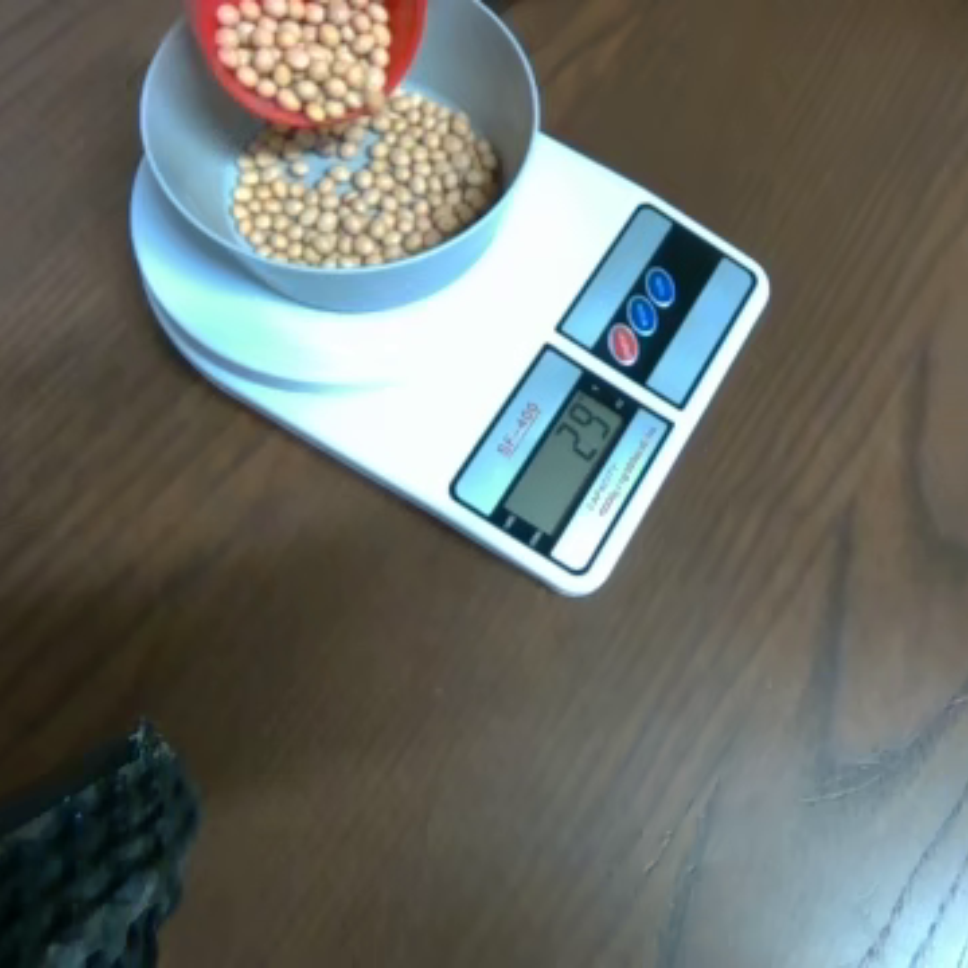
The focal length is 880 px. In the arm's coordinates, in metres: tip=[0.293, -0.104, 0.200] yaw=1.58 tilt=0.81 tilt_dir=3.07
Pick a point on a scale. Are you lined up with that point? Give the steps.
Scale: pixel (627, 350)
Going straight down, the gripper lands at: (548, 802)
Offset right in the picture ≈ 0.023 m
Offset up in the picture ≈ 0.159 m
Picture right, in the arm's axes = (cos(yaw), sin(yaw)) = (cos(1.58), sin(1.58)) = (-0.009, 1.000)
Picture up, in the arm's axes = (-sin(yaw), cos(yaw)) = (-1.000, -0.009)
Move = offset right × picture right + offset up × picture up = 0.023 × (-0.009, 1.000) + 0.159 × (-1.000, -0.009) = (-0.159, 0.022) m
Target = tip + move = (0.293, -0.104) + (-0.159, 0.022) = (0.134, -0.082) m
Length of the move = √((-0.159)² + 0.022²) = 0.161 m
Lined up (within 0.02 m)? 0.161 ≥ 0.02, so no
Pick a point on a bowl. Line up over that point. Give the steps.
Bowl: pixel (345, 283)
Going straight down, the gripper lands at: (548, 802)
Offset right in the picture ≈ -0.069 m
Offset up in the picture ≈ 0.149 m
Picture right, in the arm's axes = (cos(yaw), sin(yaw)) = (cos(1.58), sin(1.58)) = (-0.009, 1.000)
Picture up, in the arm's axes = (-sin(yaw), cos(yaw)) = (-1.000, -0.009)
Move = offset right × picture right + offset up × picture up = -0.069 × (-0.009, 1.000) + 0.149 × (-1.000, -0.009) = (-0.148, -0.070) m
Target = tip + move = (0.293, -0.104) + (-0.148, -0.070) = (0.145, -0.174) m
Length of the move = √((-0.148)² + (-0.070)²) = 0.164 m
Lined up already (within 0.02 m)? 0.164 ≥ 0.02, so no
